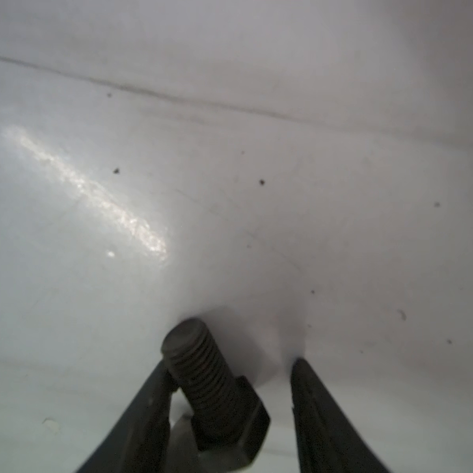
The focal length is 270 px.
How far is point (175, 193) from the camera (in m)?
0.07
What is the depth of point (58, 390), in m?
0.10
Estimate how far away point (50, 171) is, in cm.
7.0
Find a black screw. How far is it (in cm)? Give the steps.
Pixel: (194, 360)
Opposite edges: (183, 392), (229, 368)
Span in the image = √((229 - 183)² + (392 - 368)²) = 52 px
Physical span ≈ 1.5 cm
Distance from the camera = focal length · physical span / span in the image = 270 · 1.5 / 52 = 7.8 cm
